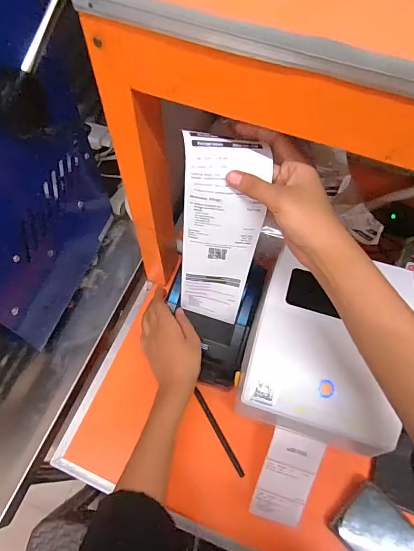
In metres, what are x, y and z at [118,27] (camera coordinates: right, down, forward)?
(-0.063, -0.178, 0.268)

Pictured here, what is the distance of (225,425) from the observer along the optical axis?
526mm

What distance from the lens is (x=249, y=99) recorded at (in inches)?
12.14

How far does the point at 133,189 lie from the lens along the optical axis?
416mm

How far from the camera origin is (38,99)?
0.382m

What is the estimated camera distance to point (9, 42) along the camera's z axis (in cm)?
32.7

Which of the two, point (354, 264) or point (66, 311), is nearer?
point (354, 264)

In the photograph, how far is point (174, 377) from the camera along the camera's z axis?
0.445 m

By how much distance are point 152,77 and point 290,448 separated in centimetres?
42.5

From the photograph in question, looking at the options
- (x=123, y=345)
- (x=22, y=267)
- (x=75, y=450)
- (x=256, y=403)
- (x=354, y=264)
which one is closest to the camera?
(x=354, y=264)

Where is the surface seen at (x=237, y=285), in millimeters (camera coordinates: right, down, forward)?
(38, 12, 465)

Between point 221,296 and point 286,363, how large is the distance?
0.127 m

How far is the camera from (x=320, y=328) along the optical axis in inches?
16.32

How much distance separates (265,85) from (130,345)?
41.4 cm

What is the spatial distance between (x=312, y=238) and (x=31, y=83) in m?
0.311

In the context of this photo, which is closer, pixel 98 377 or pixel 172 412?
pixel 172 412

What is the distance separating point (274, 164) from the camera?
33.5 centimetres

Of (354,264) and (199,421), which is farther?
(199,421)

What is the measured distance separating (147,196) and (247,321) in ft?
0.691

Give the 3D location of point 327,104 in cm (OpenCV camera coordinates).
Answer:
(9.5, -13.5, 29.5)

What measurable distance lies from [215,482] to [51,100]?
51.0 centimetres

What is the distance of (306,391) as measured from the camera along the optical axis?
40.4cm

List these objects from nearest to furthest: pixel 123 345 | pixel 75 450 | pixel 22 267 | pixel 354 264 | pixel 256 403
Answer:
pixel 354 264
pixel 256 403
pixel 22 267
pixel 75 450
pixel 123 345
